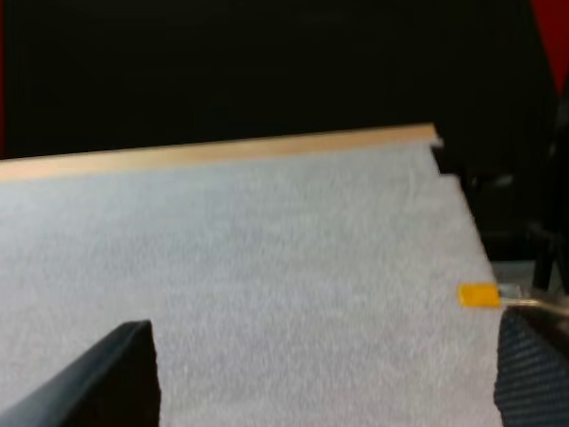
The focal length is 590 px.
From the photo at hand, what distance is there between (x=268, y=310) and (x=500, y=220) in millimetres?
836

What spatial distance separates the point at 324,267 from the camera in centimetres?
59.4

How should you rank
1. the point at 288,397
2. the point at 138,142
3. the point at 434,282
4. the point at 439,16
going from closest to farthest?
the point at 288,397 → the point at 434,282 → the point at 138,142 → the point at 439,16

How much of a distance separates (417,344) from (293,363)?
105mm

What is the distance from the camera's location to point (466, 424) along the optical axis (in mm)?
427

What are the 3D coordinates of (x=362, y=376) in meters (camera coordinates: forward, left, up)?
(0.474, -0.063, -0.131)

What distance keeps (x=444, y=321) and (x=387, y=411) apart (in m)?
0.107

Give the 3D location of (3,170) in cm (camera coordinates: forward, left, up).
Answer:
(85.2, 39.7, 6.1)

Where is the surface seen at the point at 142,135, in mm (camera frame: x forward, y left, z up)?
(1004, 238, 131)

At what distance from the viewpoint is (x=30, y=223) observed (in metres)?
0.728

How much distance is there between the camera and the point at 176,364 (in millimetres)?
511

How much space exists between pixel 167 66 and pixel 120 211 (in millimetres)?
436

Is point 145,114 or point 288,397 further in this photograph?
point 145,114

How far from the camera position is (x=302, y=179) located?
0.743m

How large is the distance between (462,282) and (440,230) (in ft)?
0.296

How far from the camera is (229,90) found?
1.059 metres

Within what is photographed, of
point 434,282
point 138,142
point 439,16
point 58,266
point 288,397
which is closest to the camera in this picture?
point 288,397

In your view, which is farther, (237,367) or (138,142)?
(138,142)

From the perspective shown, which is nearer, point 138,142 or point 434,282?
point 434,282

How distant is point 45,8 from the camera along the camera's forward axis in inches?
43.46

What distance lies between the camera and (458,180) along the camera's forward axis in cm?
71.1

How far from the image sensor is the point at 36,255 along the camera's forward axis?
2.201ft

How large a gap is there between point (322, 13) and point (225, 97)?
29.0cm
